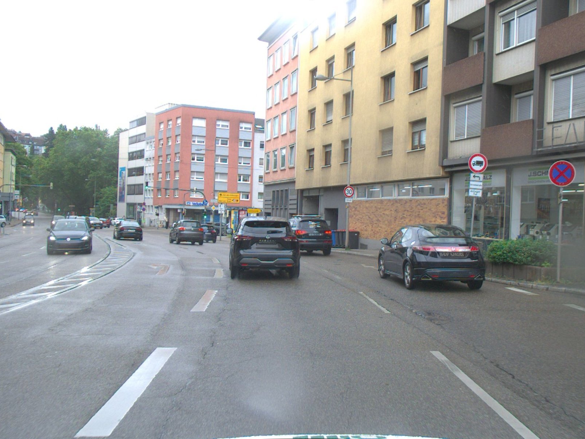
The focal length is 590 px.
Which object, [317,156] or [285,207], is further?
[285,207]

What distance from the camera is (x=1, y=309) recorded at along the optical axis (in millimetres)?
10200

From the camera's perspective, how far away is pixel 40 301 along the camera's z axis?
36.7 feet

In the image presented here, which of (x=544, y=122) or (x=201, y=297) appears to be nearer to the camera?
(x=201, y=297)

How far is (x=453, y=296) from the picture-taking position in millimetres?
12061

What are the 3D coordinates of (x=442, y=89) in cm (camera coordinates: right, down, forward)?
(668, -552, 2613)

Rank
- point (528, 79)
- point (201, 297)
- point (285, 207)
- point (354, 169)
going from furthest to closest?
point (285, 207) > point (354, 169) > point (528, 79) > point (201, 297)

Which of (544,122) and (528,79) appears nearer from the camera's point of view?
(544,122)

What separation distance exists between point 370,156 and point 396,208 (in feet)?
12.1

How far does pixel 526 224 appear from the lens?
77.5 ft

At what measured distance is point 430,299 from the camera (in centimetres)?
1158

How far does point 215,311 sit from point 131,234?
36282mm

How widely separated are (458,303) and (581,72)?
11.8 m

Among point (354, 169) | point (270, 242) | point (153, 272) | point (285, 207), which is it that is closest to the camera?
point (270, 242)

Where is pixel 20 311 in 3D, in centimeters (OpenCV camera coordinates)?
(-452, 145, 995)

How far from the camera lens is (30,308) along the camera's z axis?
1022cm

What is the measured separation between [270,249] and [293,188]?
32945mm

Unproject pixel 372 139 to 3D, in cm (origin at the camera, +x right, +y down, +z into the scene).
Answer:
(449, -426, 3282)

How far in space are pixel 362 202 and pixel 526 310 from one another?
24.8m

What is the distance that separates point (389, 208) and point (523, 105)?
33.6 feet

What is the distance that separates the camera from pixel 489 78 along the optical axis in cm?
2286

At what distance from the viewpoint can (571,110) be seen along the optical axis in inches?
756

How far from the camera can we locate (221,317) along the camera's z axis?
31.0ft
